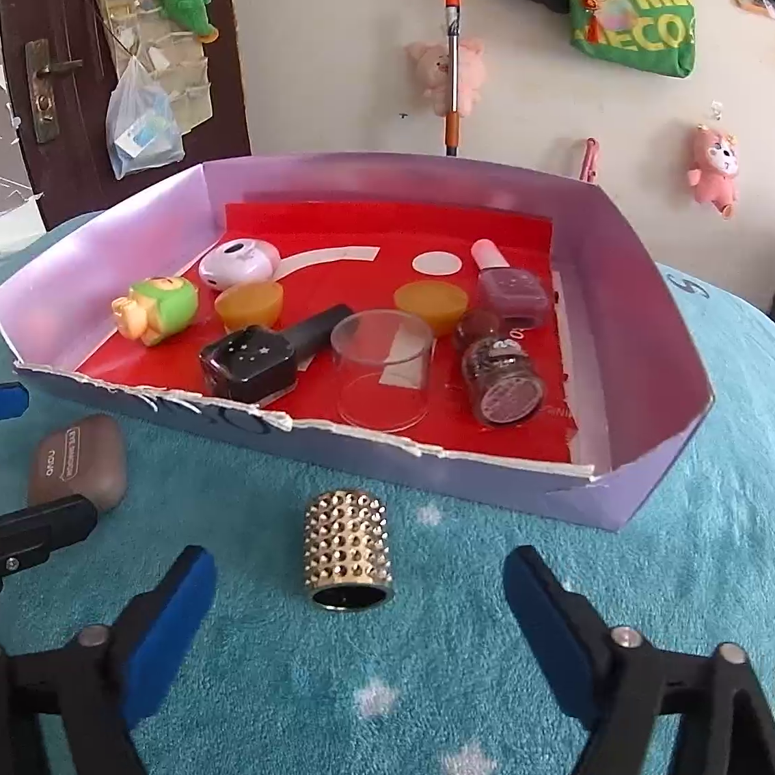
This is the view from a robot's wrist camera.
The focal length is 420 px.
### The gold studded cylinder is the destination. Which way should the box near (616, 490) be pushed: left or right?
left

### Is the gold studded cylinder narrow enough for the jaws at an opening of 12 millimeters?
no

